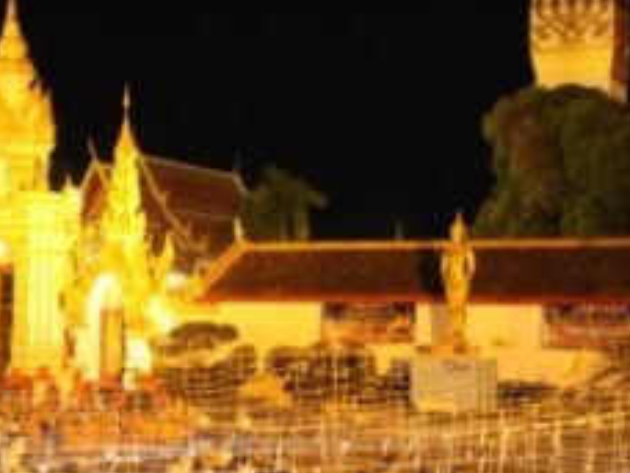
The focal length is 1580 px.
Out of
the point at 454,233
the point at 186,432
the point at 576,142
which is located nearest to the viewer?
the point at 186,432

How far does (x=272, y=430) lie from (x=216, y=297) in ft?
41.4

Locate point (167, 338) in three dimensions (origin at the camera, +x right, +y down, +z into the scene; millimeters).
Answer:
(-3312, 2295, 35226)

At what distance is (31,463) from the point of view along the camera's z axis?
19735mm

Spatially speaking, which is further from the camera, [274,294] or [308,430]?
[274,294]

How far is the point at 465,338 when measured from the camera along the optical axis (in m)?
33.4

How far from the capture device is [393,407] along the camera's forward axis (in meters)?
29.7

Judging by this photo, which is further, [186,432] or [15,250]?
[15,250]

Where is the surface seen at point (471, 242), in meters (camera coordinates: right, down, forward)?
(3.43, 0.13, 35.63)

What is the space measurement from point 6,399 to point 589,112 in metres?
17.8

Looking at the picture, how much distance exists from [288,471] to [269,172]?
97.7ft

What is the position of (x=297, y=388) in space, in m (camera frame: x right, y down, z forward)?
(-0.36, 3.00, 31.14)

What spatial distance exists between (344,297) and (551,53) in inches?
854

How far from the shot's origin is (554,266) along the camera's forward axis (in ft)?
113

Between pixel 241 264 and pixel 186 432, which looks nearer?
pixel 186 432

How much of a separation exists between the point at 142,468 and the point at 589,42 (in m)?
36.2

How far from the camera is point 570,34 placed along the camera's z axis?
178ft

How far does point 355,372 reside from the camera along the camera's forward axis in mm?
31974

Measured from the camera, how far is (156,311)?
3491 cm

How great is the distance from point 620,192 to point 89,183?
18.0 meters

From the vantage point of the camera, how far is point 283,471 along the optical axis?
2062 centimetres

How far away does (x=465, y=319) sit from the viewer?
1335 inches

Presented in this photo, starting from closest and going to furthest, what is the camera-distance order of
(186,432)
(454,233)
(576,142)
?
1. (186,432)
2. (454,233)
3. (576,142)
